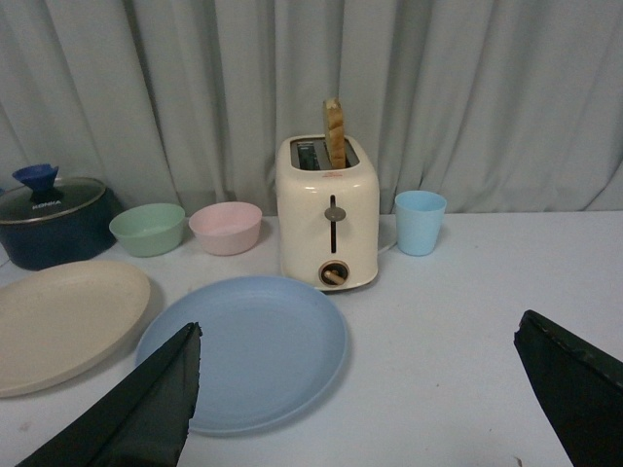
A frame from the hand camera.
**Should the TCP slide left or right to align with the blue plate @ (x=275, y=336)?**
left

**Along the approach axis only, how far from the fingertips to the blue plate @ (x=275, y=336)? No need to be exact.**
26 centimetres

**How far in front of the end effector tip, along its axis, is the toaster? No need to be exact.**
34 centimetres

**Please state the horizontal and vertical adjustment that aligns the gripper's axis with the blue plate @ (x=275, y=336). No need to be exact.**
left: 5 centimetres / down: 26 centimetres

